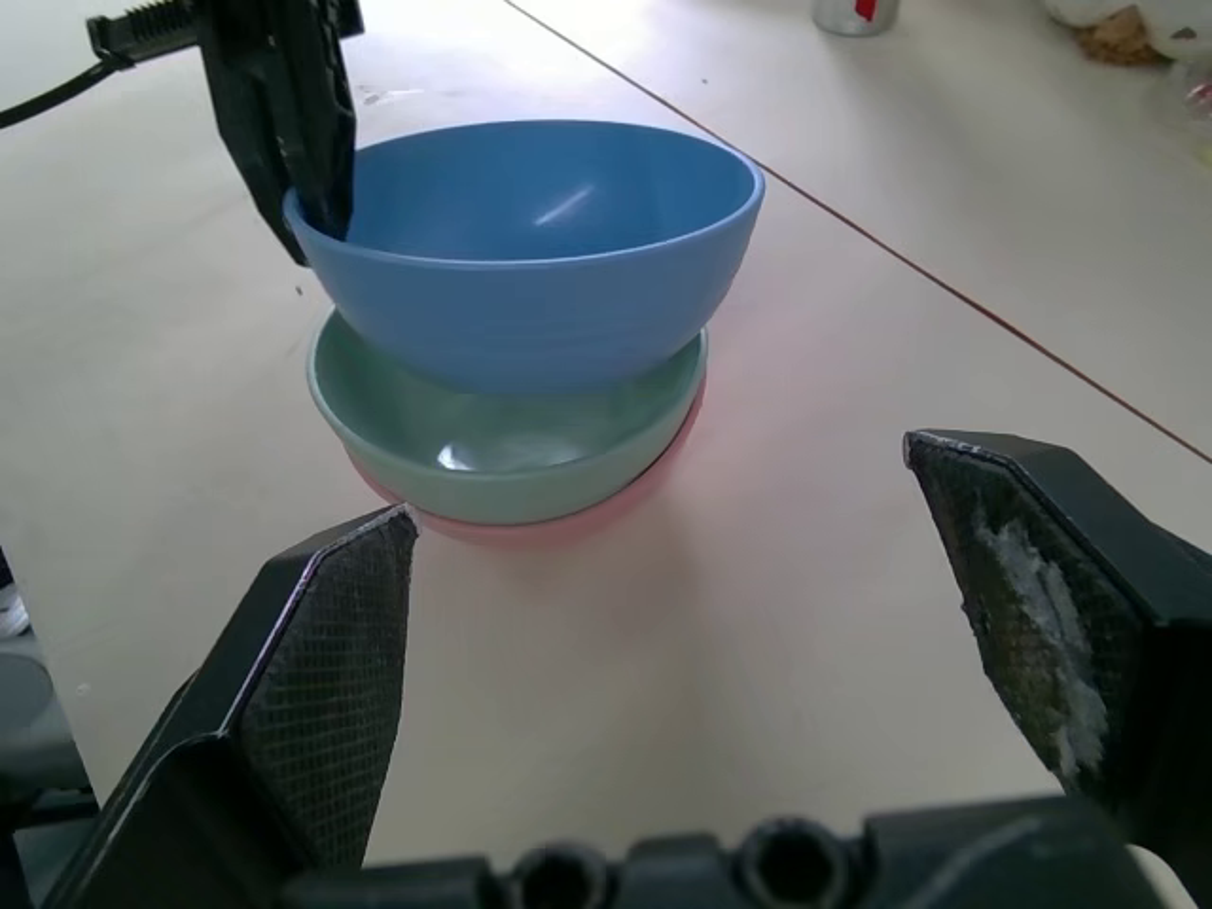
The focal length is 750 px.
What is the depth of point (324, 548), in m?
0.08
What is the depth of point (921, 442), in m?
0.10
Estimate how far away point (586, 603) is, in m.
0.25
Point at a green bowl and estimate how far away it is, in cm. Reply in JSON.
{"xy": [512, 449], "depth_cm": 24.9}
